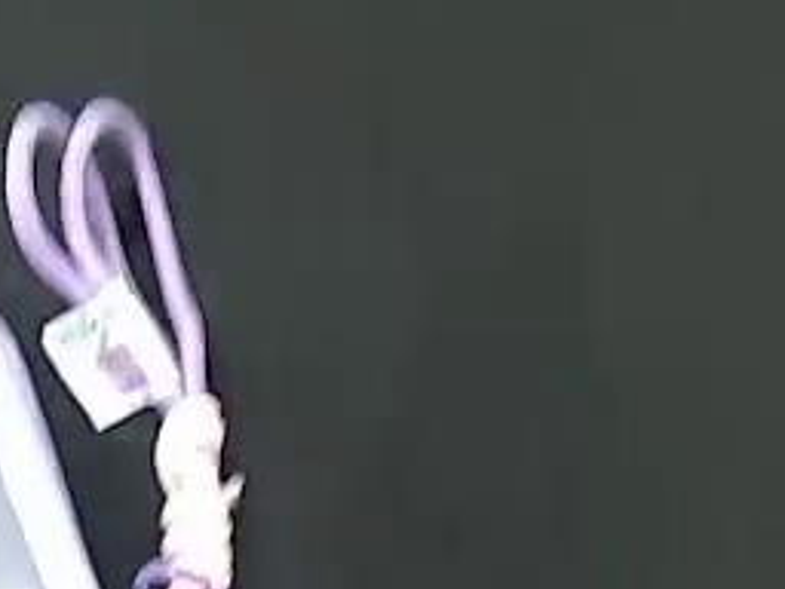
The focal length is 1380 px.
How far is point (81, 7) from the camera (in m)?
0.381
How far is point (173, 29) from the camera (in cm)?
38.4
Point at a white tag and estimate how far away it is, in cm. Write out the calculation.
Pixel: (108, 354)
Endpoints: (80, 305), (145, 406)
Span in pixels = sqrt((145 - 80)^2 + (406 - 305)^2) = 120 px
Physical span: about 3.1 cm
Distance = focal length * physical span / span in pixels = 1380 * 3.1 / 120 = 35.6 cm
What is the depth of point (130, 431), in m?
0.346
